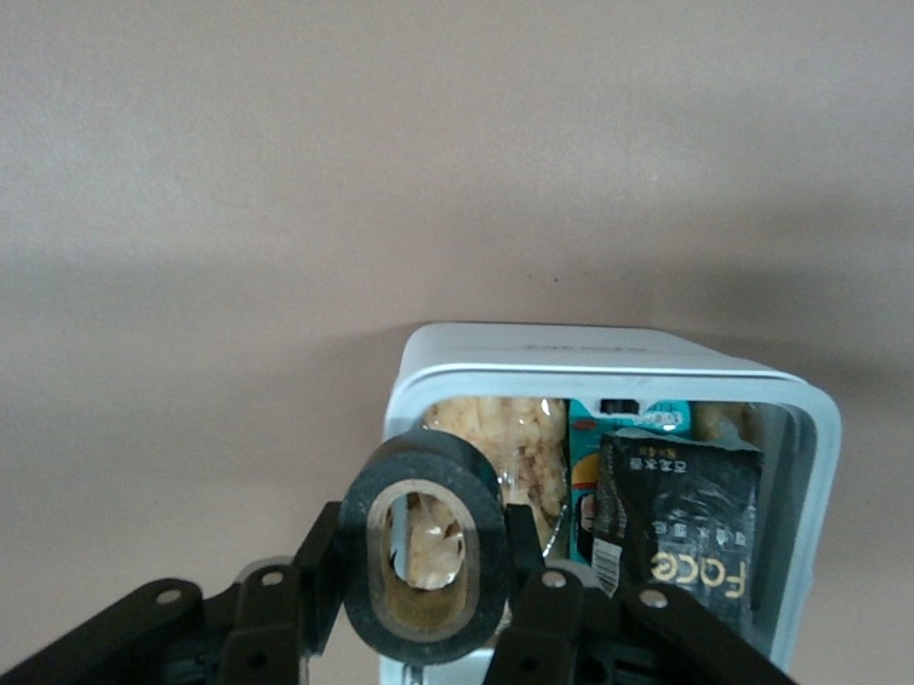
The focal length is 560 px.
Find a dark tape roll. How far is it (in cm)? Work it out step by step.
Location: (417, 627)
Endpoints: (341, 554), (508, 539)
Apparent size = √((508 - 341)² + (554 - 539)²) = 168 px
Actual size ≈ 4.3 cm
Depth = focal length × actual size / apparent size = 560 × 4.3 / 168 = 14.3 cm
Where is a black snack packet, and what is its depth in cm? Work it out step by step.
Location: (677, 498)
Endpoints: (595, 525), (753, 537)
Apparent size = √((753 - 595)² + (537 - 525)²) = 158 px
Actual size ≈ 5.3 cm
Depth = focal length × actual size / apparent size = 560 × 5.3 / 158 = 18.8 cm
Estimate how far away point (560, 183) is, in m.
0.274
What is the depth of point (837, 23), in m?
0.267
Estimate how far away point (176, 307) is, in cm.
27.3
